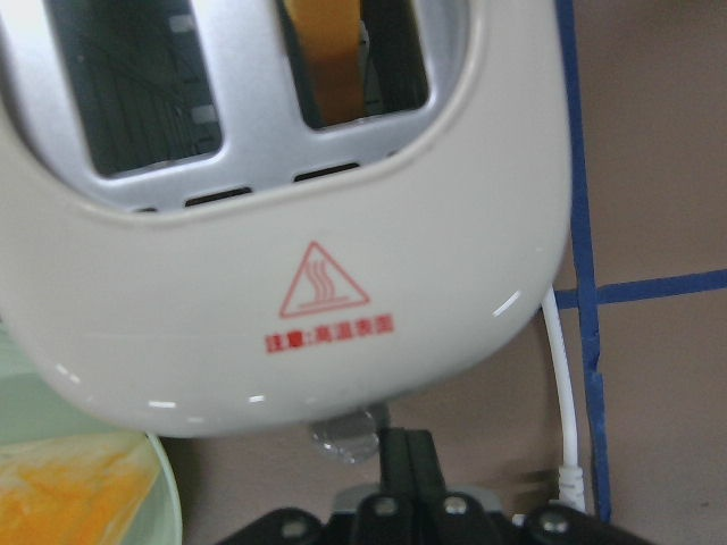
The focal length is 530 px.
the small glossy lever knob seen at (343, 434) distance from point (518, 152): 9.1 cm
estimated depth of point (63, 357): 10.3 cm
